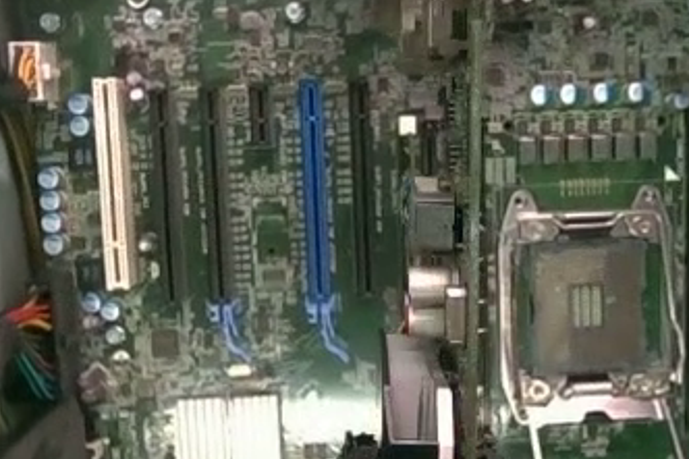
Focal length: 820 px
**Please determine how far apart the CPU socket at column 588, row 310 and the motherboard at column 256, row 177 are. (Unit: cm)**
15.5 centimeters.

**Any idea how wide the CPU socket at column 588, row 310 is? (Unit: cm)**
7.8 centimeters.

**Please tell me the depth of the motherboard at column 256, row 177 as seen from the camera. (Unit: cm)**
34.6 centimeters.

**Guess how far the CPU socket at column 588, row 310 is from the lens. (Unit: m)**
0.357 meters.

